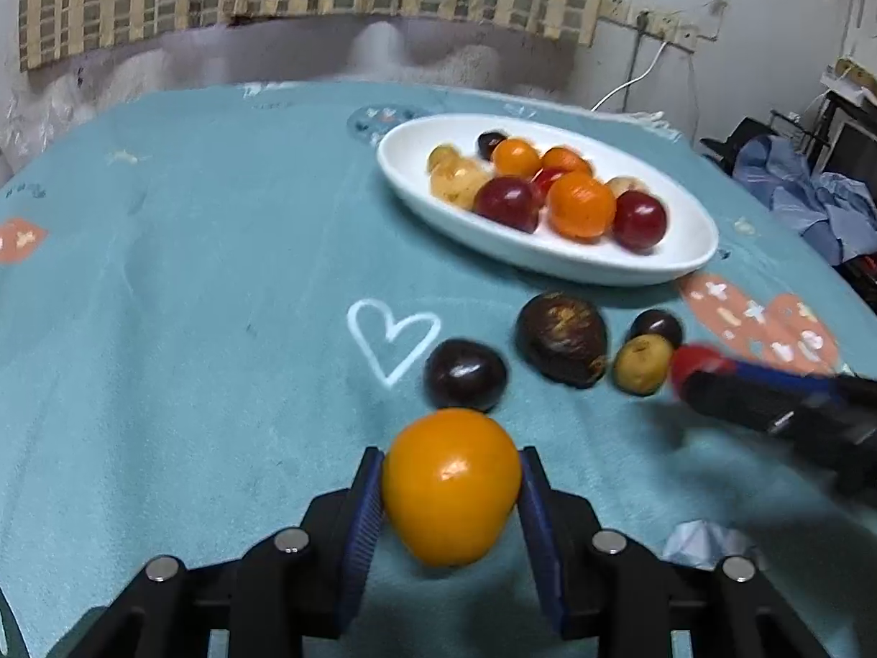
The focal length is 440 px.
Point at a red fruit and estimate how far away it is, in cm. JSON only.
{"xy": [686, 364], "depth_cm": 14.4}
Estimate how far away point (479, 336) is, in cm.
20.3
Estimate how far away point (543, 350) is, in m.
0.18
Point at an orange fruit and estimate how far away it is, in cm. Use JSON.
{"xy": [451, 486], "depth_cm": 9.8}
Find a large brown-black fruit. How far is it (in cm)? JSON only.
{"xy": [562, 339], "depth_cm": 18.1}
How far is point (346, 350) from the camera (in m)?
0.18
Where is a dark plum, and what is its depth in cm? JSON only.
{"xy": [465, 375], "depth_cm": 16.0}
